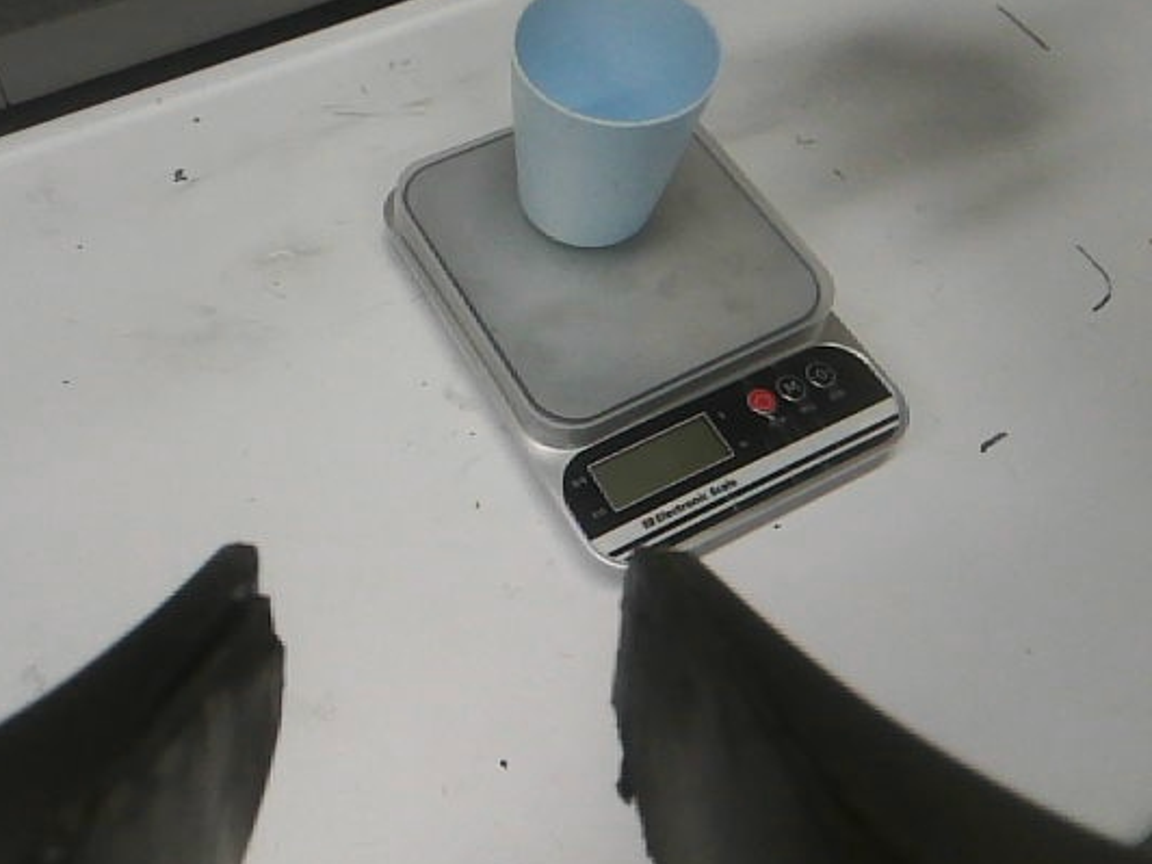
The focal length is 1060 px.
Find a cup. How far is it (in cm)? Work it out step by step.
Location: (616, 57)
Opposite edges: (514, 111), (700, 111)
Span in the image = 700 - 514 = 186 px
Physical span ~ 6.6 cm
Distance from the camera = focal length * physical span / span in the image = 1060 * 6.6 / 186 = 37.6 cm
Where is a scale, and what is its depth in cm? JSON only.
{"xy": [678, 377], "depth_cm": 40.7}
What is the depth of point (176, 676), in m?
0.09
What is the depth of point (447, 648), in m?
0.38
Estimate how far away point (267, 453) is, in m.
0.42
